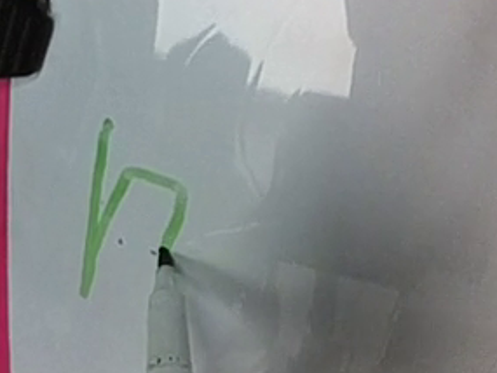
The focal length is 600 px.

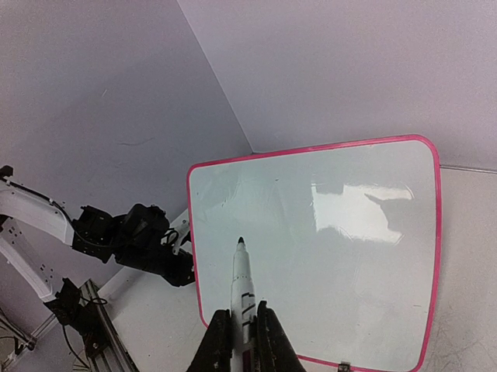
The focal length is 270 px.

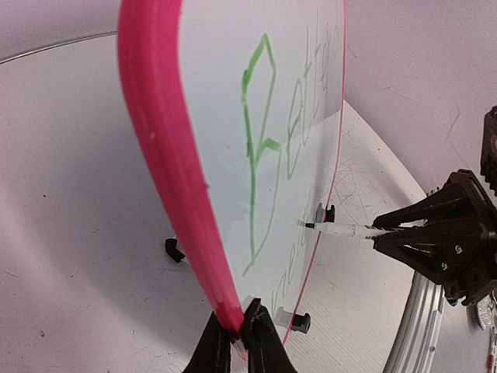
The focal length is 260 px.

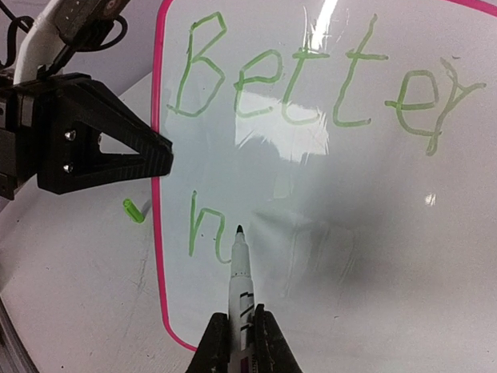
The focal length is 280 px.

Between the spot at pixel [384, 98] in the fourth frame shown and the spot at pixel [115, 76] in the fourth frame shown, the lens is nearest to the spot at pixel [384, 98] in the fourth frame shown.
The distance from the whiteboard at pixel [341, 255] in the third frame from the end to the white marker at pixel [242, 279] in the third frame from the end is 20.6 centimeters.
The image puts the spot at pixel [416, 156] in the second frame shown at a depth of 22.4 centimeters.
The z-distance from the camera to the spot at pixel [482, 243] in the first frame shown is 11.8 centimeters.
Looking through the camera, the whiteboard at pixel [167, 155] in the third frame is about 4.2 centimeters away.
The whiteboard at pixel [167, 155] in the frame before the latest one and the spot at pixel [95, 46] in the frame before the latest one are 46.0 centimeters apart.
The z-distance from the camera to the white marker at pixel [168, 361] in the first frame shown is 10.9 centimeters.
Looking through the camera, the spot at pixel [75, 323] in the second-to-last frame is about 17.5 centimeters away.
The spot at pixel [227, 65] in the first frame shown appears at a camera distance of 11.9 centimeters.
